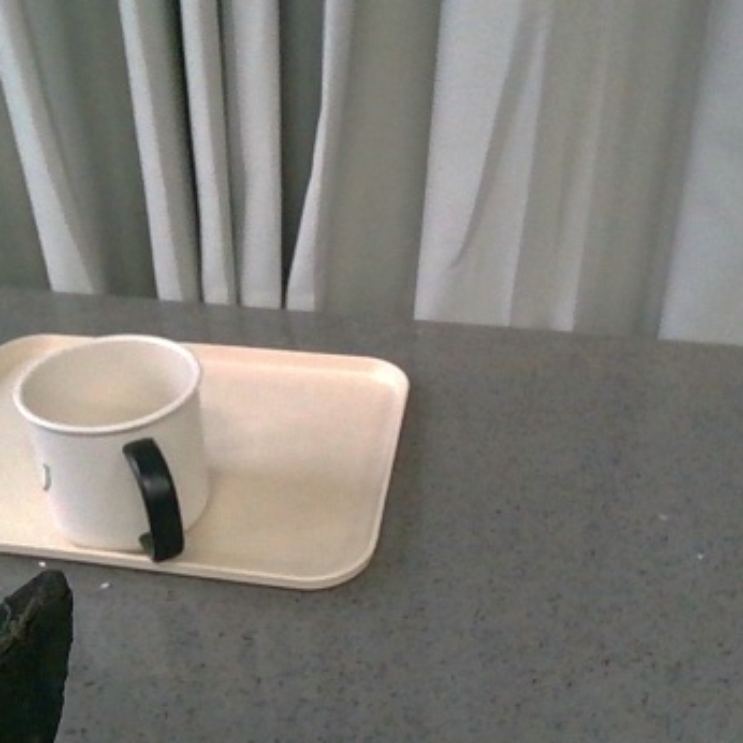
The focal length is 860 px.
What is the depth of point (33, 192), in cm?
68.7
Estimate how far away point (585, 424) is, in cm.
56.8
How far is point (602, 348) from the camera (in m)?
0.659
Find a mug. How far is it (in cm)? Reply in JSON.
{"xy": [110, 402], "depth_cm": 49.7}
